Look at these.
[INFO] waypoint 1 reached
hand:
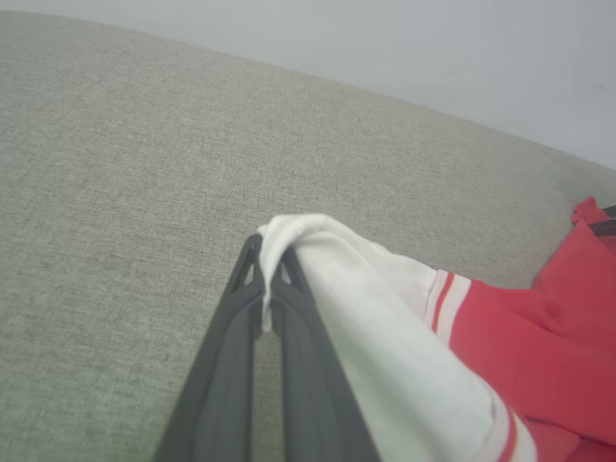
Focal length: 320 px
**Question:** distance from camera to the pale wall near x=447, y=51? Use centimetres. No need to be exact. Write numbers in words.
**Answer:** Fifty-one centimetres

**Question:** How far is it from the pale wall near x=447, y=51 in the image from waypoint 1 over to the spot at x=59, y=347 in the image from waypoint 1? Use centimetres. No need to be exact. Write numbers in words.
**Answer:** Sixty-one centimetres

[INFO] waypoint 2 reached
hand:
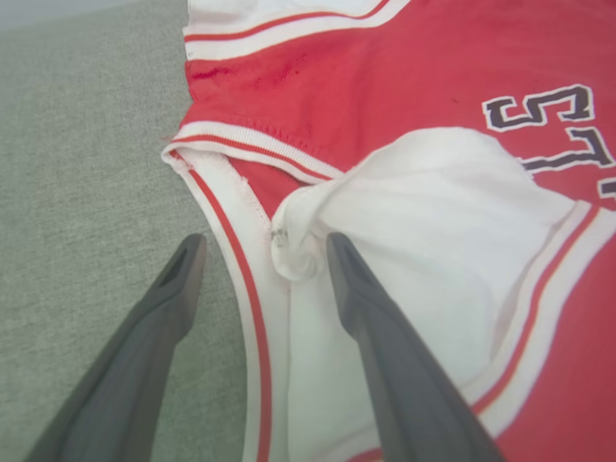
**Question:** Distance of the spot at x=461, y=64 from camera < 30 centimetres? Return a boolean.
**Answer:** True

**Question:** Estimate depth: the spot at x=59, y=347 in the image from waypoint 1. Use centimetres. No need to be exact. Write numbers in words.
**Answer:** Eleven centimetres

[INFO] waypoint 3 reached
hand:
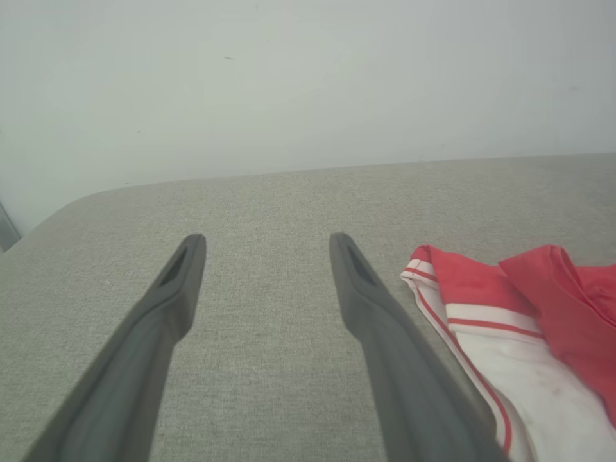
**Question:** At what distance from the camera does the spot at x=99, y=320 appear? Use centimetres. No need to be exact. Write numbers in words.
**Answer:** Twenty-five centimetres

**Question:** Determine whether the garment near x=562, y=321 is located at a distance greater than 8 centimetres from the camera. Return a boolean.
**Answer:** True

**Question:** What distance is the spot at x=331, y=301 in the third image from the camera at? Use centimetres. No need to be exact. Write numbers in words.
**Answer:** Twenty-six centimetres

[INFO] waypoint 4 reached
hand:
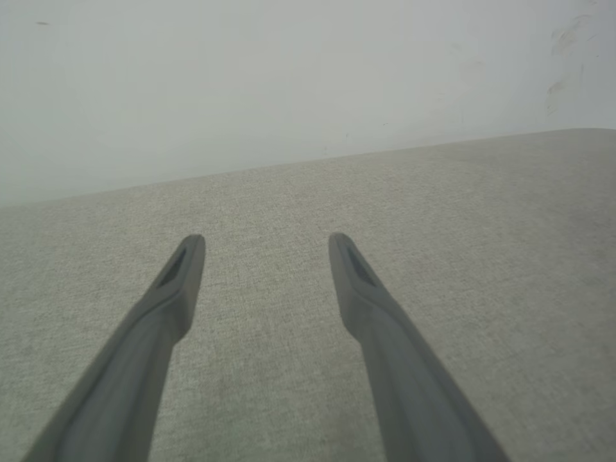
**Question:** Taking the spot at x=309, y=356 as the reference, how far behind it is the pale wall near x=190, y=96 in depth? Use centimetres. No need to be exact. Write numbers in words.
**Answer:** Twenty-eight centimetres

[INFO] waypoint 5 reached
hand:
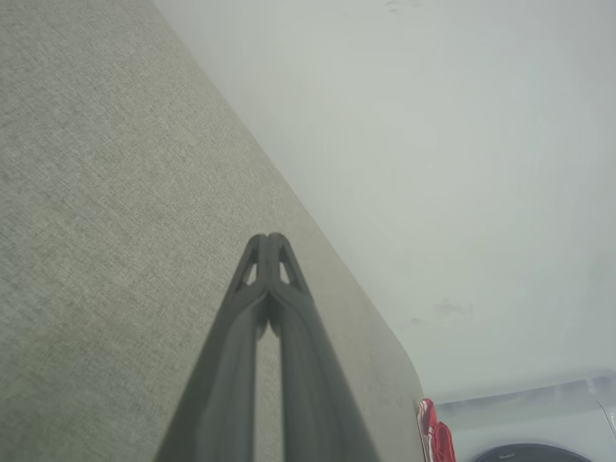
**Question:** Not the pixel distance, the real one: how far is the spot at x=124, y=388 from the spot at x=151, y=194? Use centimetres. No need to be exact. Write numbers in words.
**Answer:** Twelve centimetres

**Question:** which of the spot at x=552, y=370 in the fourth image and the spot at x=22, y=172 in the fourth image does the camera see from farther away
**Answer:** The spot at x=22, y=172 in the fourth image

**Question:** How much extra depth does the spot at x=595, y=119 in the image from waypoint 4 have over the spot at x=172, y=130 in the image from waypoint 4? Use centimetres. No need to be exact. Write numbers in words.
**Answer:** Twenty-five centimetres

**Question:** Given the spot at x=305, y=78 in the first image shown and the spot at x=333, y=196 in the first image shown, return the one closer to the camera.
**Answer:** The spot at x=333, y=196 in the first image shown

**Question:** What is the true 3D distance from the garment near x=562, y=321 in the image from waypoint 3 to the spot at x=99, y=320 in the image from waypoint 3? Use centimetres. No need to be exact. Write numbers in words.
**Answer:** Thirty-two centimetres

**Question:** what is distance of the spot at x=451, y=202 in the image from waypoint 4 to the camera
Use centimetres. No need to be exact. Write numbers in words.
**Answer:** Twenty-eight centimetres

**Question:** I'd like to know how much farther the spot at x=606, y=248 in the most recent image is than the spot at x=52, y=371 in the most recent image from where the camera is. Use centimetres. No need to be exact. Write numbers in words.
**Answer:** Sixty-two centimetres

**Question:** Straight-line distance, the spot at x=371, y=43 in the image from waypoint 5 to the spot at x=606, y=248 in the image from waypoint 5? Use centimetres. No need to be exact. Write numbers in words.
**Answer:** Seventy-one centimetres

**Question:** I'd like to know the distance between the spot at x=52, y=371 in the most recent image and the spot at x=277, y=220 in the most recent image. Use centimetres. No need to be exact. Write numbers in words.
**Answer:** Twenty-six centimetres

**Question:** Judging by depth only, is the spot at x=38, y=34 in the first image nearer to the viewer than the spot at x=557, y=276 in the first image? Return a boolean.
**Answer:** False

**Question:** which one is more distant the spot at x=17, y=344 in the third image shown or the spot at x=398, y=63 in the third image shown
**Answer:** The spot at x=398, y=63 in the third image shown

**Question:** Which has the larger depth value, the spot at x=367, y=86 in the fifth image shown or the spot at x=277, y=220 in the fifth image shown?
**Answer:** The spot at x=367, y=86 in the fifth image shown

